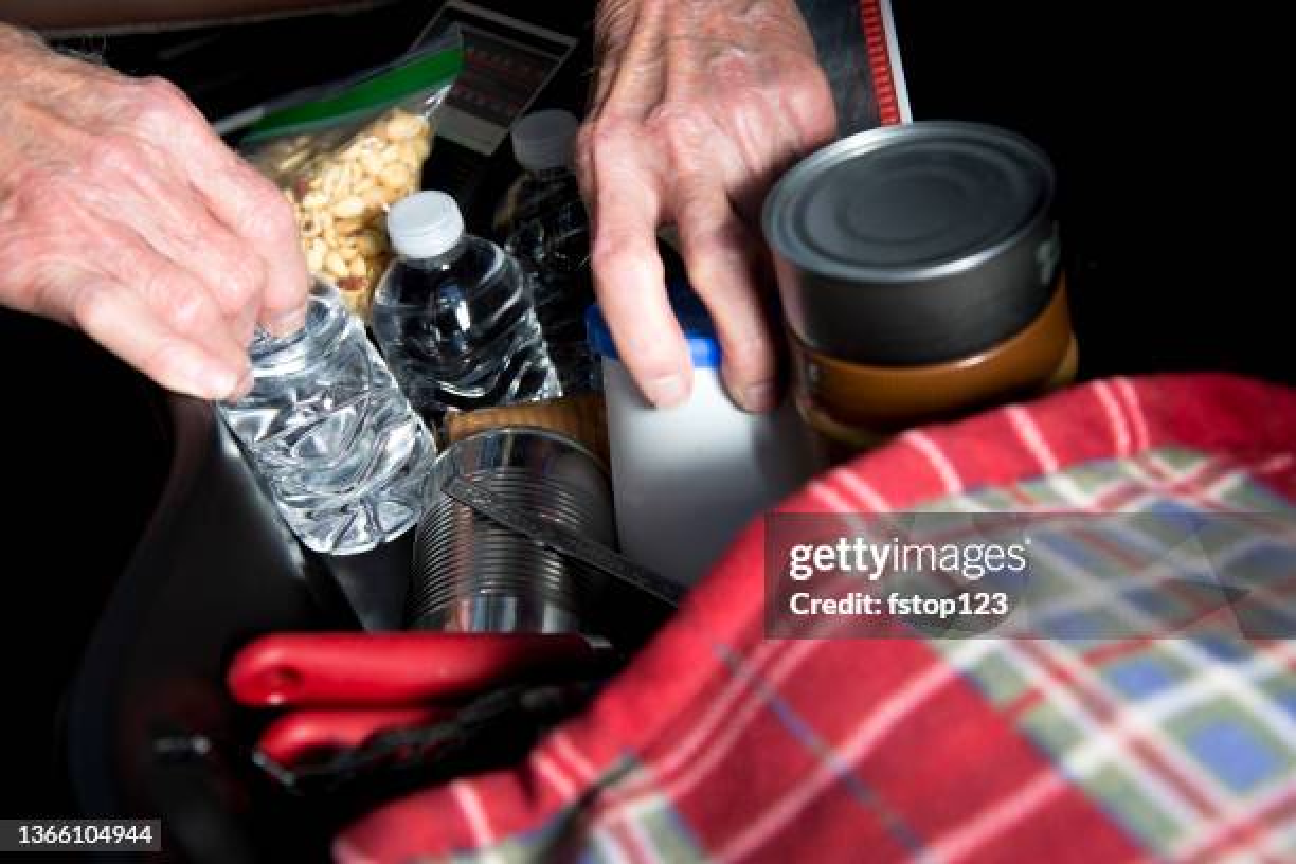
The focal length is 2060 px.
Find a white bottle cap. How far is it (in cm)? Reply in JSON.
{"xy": [424, 225], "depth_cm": 77.5}
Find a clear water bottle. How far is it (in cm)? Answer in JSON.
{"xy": [551, 240], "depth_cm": 89.3}
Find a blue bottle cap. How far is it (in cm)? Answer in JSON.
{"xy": [682, 314], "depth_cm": 69.0}
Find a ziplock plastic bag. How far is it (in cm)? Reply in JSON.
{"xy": [354, 159], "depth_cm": 90.1}
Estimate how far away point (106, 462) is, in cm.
64.0
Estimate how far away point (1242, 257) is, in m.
0.728
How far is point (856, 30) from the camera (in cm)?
79.4
